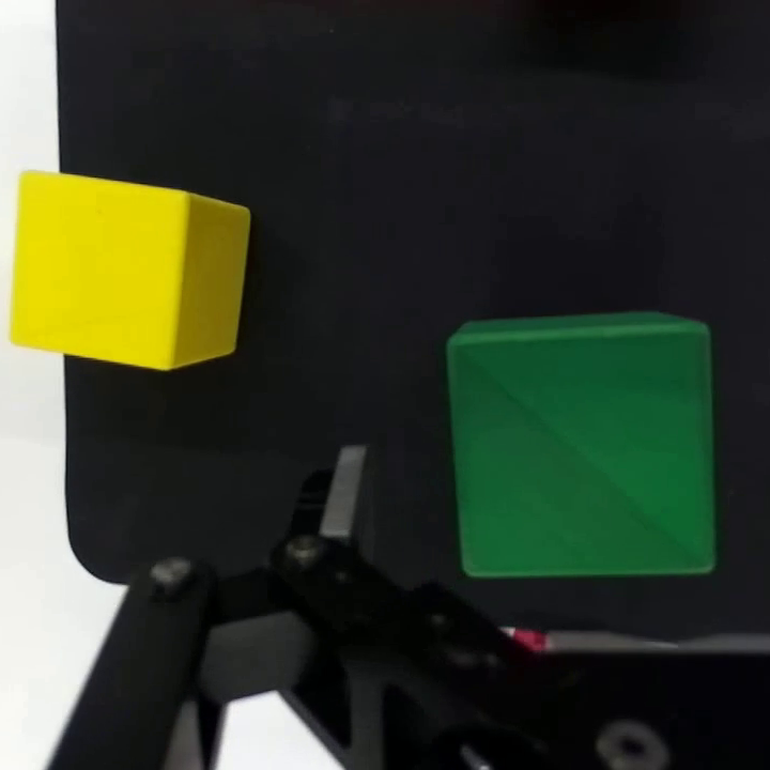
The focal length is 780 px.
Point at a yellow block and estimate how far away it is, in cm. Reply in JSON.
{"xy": [132, 249], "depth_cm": 21.3}
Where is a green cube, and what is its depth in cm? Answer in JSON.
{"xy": [579, 391], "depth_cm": 15.4}
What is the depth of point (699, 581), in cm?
26.4
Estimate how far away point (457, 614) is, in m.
0.101
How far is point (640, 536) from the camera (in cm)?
15.6
